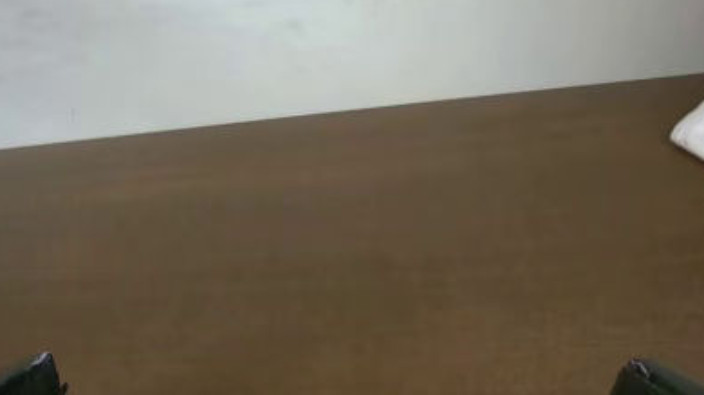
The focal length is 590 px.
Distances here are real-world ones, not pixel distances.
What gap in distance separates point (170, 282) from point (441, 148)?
0.26 metres

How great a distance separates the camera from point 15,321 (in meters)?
0.40

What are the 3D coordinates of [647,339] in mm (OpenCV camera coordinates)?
(156, 75, 316)

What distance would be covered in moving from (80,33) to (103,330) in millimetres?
358

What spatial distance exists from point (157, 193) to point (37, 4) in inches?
9.85

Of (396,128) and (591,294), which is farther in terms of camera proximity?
(396,128)

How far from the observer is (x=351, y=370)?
1.062 ft

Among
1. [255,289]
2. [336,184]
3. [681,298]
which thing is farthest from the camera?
[336,184]

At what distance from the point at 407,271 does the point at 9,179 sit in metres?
0.45

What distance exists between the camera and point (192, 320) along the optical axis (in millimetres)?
375

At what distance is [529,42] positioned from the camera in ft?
1.92

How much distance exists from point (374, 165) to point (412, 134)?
0.216ft

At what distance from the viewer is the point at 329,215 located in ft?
1.50

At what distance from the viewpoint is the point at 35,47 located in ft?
1.98

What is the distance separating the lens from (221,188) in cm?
51.9

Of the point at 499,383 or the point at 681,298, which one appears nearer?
the point at 499,383

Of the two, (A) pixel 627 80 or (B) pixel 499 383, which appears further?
(A) pixel 627 80

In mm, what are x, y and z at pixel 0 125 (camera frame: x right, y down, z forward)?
(-403, -83, 654)

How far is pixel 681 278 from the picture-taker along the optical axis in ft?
1.15

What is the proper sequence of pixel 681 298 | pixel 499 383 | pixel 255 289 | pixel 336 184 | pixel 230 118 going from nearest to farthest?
pixel 499 383 < pixel 681 298 < pixel 255 289 < pixel 336 184 < pixel 230 118

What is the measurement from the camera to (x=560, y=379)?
30.1 centimetres

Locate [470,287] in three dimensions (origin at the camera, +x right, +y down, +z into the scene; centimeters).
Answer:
(7.3, 5.6, 36.8)

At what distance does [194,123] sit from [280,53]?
0.13 metres
